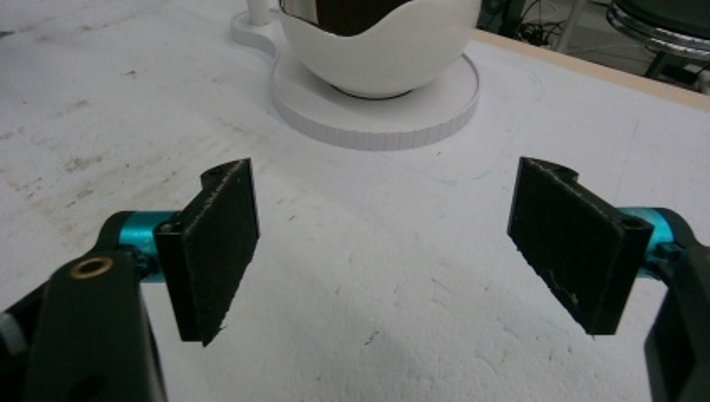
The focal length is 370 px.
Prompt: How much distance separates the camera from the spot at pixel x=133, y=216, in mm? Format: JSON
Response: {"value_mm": 86}

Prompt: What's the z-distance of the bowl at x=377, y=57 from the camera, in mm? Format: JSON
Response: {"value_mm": 216}

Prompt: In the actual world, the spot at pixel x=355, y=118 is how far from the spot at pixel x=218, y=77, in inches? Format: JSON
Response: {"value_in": 5.5}

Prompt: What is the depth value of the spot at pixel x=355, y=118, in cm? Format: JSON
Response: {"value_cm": 25.0}

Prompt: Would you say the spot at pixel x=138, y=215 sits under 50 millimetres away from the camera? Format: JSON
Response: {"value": false}

